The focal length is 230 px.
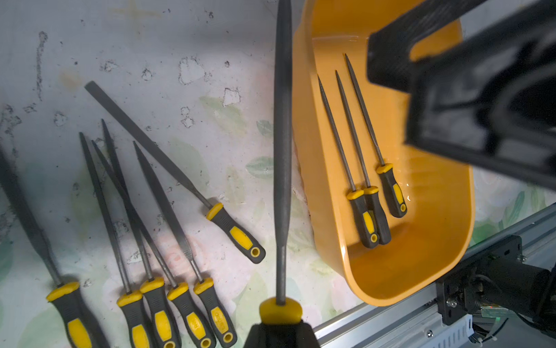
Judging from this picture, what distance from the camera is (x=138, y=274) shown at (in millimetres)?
176

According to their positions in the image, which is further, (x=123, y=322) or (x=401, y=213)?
(x=401, y=213)

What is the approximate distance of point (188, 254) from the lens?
0.18 m

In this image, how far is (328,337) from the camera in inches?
9.45

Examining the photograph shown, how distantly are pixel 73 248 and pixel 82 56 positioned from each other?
0.12 metres

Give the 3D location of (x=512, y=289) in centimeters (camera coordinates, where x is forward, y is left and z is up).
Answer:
(27.9, -30.1, -13.8)

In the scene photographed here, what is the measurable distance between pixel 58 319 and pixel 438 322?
421mm

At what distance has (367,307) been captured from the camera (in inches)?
10.25

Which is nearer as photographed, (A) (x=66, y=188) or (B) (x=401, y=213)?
(A) (x=66, y=188)

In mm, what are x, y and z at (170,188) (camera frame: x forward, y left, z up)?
(185, 86, -12)

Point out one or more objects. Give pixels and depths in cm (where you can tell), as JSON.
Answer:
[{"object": "black-and-yellow handle", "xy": [281, 311], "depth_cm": 7.6}, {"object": "slim grey steel file", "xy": [283, 137]}, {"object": "shallow orange-yellow plastic storage box", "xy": [420, 271], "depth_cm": 21.6}]

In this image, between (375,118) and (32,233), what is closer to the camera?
(32,233)

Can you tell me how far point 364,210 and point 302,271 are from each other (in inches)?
3.44

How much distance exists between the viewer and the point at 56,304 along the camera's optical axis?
15.0 centimetres

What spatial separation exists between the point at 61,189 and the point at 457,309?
18.13 inches

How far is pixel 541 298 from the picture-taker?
258 millimetres

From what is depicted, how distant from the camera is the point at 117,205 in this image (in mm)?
171

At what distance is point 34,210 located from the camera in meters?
0.15
